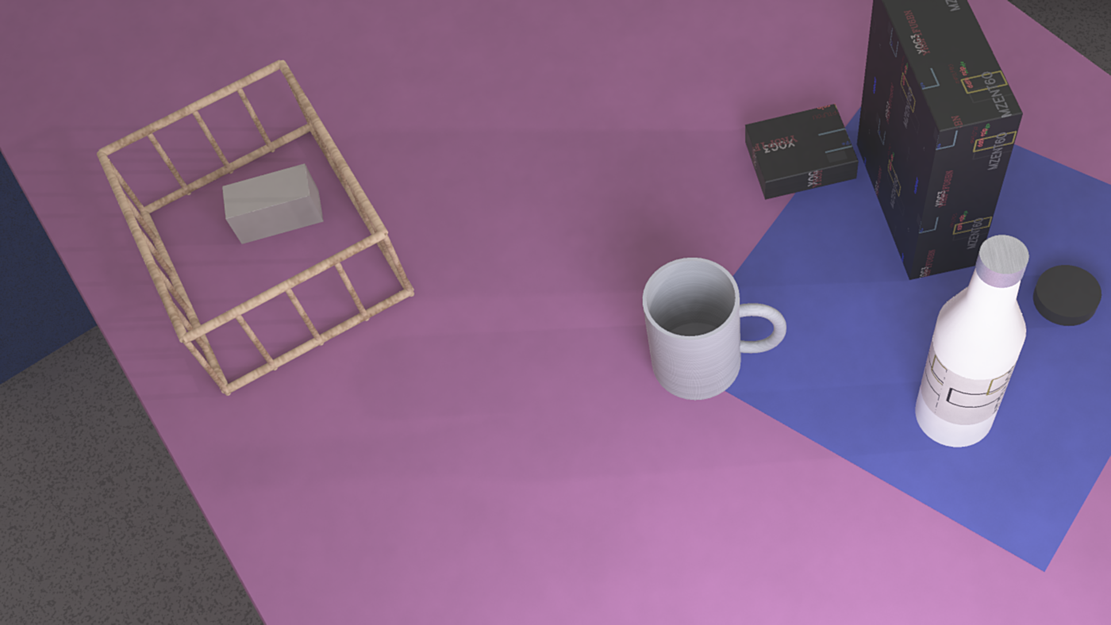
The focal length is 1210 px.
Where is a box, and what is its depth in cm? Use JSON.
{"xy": [935, 130], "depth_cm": 88.0}
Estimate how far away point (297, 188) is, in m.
1.14
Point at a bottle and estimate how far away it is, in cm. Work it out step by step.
Pixel: (974, 348)
Edge pixels: (935, 326), (1018, 354)
Size in the image = sqrt((1018 - 935)**2 + (354 - 326)**2) = 88 px
Actual size ~ 5.8 cm
Distance from the camera = focal length * actual size / size in the image = 1210 * 5.8 / 88 = 79.8 cm
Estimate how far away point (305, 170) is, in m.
1.15
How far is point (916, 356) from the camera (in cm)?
100.4
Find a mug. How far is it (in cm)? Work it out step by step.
Pixel: (696, 312)
Edge pixels: (654, 273), (739, 370)
Size in the image = sqrt((739 - 654)**2 + (370 - 273)**2) = 129 px
Actual size ~ 11.0 cm
Distance from the camera = focal length * actual size / size in the image = 1210 * 11.0 / 129 = 103.2 cm
